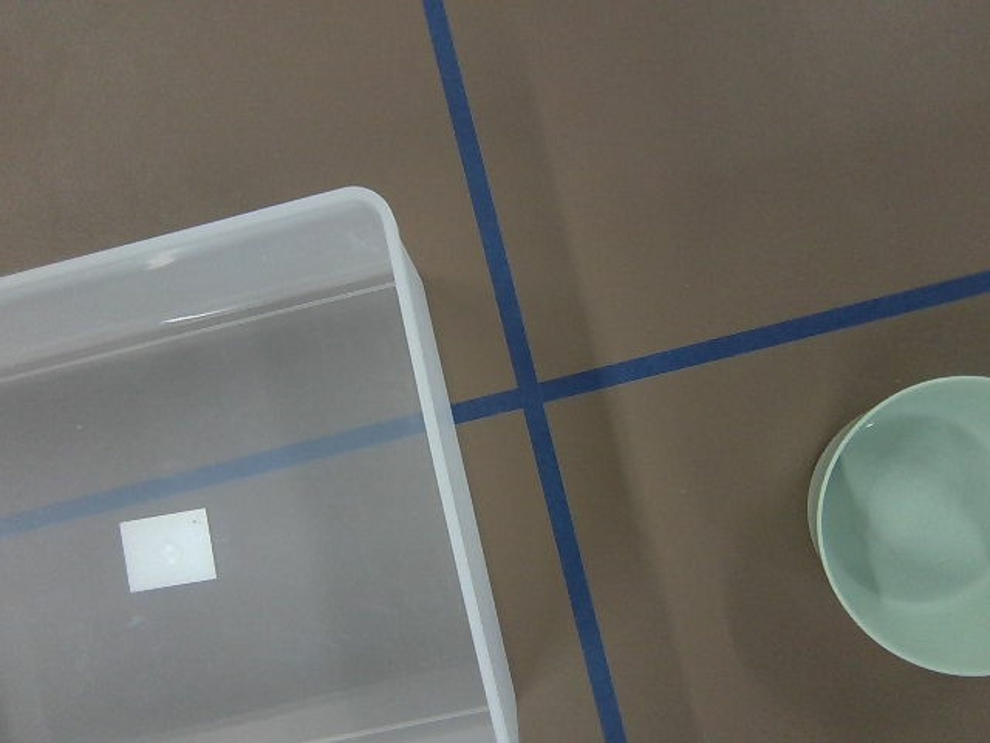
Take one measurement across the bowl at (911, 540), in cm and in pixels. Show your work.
Physical span ~ 12.1 cm
Edge pixels: (898, 393), (898, 657)
Span in pixels = 657 - 393 = 264 px
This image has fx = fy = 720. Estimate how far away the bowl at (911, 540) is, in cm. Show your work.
Distance = focal length * physical span / span in pixels = 720 * 12.1 / 264 = 33.0 cm
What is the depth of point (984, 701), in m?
0.352
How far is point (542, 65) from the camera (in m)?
0.385
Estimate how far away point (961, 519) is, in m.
0.347
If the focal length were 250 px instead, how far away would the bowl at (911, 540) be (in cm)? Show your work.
Distance = focal length * physical span / span in pixels = 250 * 12.1 / 264 = 11.5 cm
